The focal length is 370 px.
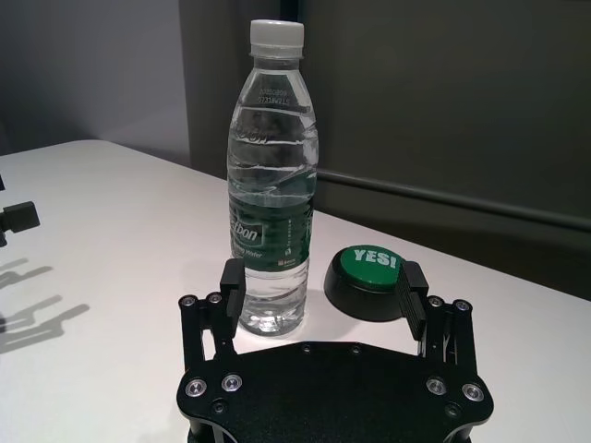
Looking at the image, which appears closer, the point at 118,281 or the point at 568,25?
the point at 118,281

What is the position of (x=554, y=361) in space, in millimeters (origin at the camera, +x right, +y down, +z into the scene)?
(192, 102, 267)

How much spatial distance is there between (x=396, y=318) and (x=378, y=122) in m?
0.472

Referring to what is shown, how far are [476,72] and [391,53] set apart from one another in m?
0.141

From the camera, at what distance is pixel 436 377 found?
0.106 meters

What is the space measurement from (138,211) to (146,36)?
1.153 ft

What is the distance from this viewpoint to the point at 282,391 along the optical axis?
0.103 metres

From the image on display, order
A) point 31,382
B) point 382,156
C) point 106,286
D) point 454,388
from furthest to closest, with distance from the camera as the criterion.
point 382,156, point 106,286, point 31,382, point 454,388

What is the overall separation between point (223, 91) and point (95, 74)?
0.282 meters

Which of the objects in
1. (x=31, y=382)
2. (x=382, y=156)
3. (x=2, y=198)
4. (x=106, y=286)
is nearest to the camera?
(x=31, y=382)

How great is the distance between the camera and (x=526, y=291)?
1.114ft

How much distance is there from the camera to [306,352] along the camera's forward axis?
0.377 feet

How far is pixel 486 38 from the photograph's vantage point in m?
0.553

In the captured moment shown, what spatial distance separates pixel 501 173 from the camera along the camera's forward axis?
62.6 centimetres

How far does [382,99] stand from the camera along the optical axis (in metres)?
0.665

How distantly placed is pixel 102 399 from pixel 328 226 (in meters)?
0.305

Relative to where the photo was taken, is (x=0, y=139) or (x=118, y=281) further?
(x=0, y=139)

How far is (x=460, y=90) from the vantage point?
1.968ft

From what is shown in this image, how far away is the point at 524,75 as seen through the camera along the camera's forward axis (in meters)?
0.544

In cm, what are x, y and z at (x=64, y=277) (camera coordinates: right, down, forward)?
(-21.9, 5.1, 34.2)

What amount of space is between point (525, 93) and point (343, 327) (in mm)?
503

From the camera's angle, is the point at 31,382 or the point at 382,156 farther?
the point at 382,156

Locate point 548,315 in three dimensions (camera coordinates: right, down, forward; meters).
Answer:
(0.218, 0.079, 0.310)
